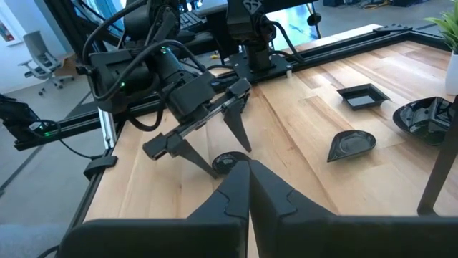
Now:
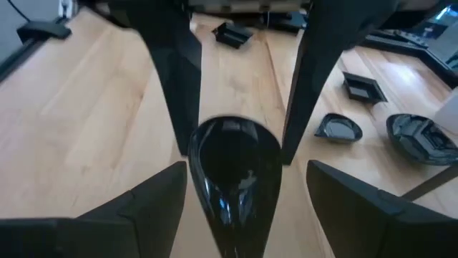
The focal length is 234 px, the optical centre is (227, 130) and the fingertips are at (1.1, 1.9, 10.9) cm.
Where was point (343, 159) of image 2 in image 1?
[368, 170]
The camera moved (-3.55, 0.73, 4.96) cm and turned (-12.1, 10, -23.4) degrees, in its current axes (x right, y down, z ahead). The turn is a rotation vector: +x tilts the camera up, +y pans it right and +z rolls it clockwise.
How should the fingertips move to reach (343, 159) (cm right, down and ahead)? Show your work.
In image 1: (368, 170)
Lens distortion: small
With the camera's turn undone = (368, 170) rotated by (12.1, -10, 23.4) degrees = (300, 159)
Parallax in x = 300 - 343 = -43 px
Pixels from centre = 300 - 227 = 73 px
Depth = (focal length · move right - pixels from centre · move ahead) / parallax = (234 · (-3.55) - 73 · 4.96) / (-43) = (-830.7 - 362.08) / (-43) = -1192.78 / (-43) = 27.7 cm
Right of the camera ≈ 14.0 cm
Down from the camera ≈ 3.5 cm
Offset = (right, down, depth) - fingertips = (14.0, 3.5, 27.7) - (1.1, 1.9, 10.9) = (12.9, 1.6, 16.8) cm
If I closed now, would that point be between the fingertips? no
